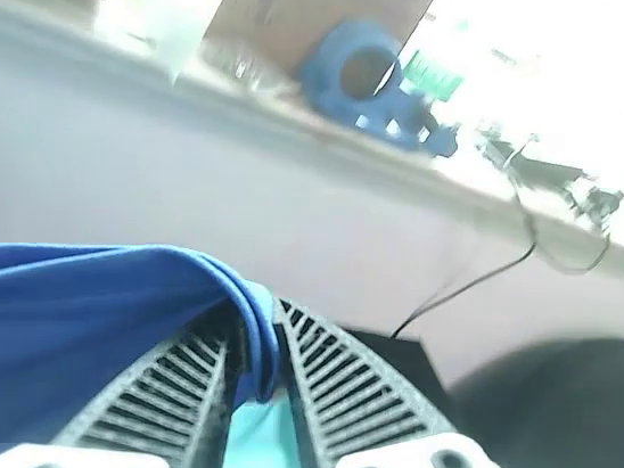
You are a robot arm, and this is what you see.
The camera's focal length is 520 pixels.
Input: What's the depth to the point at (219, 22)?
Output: 45.2 cm.
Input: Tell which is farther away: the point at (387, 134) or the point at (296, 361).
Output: The point at (387, 134).
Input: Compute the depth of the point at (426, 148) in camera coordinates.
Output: 53.8 cm.
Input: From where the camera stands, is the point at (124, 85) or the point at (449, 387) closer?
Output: The point at (124, 85).
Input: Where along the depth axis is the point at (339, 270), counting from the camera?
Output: 62.6 cm.
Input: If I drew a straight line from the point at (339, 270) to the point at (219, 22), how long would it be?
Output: 31.2 cm.
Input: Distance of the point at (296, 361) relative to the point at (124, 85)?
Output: 37.6 cm.
